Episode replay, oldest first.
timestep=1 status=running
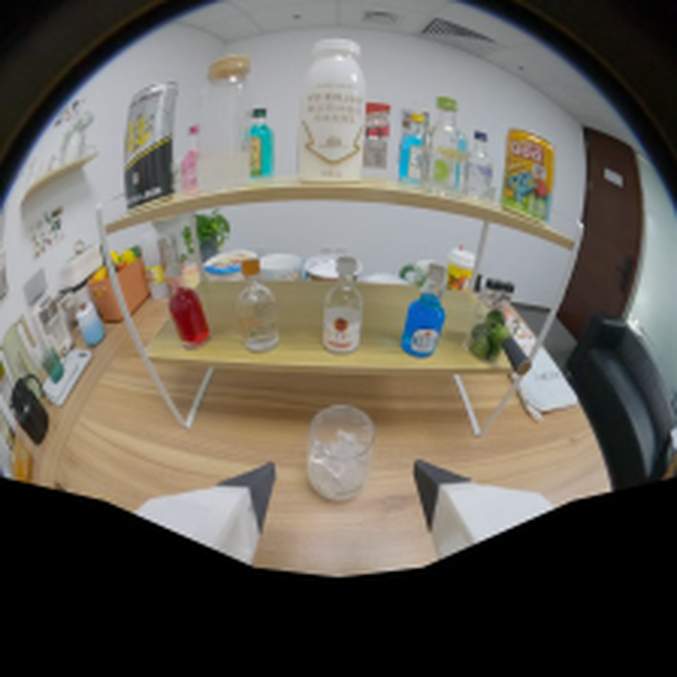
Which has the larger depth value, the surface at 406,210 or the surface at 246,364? The surface at 406,210
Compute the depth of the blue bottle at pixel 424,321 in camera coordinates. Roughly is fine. Roughly 25 centimetres
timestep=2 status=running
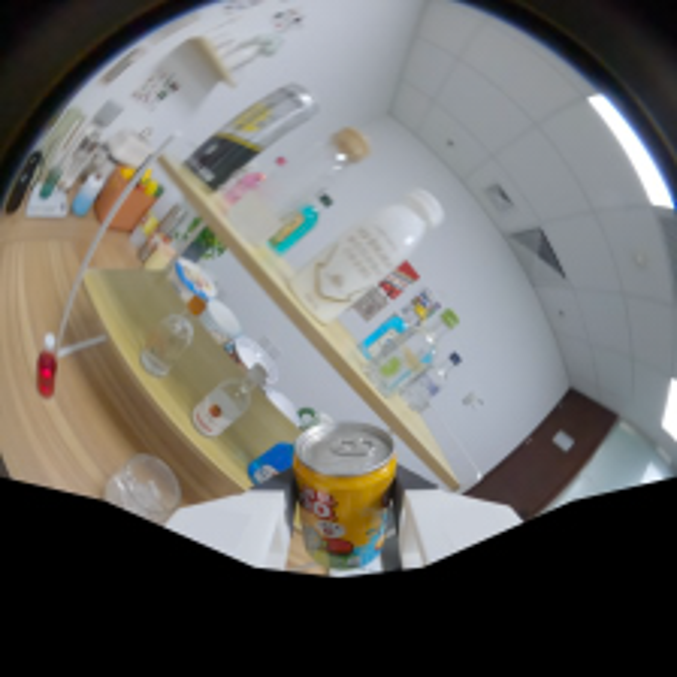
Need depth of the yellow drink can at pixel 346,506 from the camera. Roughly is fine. Roughly 9 centimetres
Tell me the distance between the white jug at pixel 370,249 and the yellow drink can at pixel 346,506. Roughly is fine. Roughly 18 centimetres
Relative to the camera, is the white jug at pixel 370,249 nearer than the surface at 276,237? Yes
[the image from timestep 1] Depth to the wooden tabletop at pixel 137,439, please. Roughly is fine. Roughly 32 centimetres
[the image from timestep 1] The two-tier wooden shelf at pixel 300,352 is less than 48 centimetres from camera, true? Yes
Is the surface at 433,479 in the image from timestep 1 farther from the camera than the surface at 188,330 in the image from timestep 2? No
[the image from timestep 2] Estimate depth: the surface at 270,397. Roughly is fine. Roughly 68 centimetres
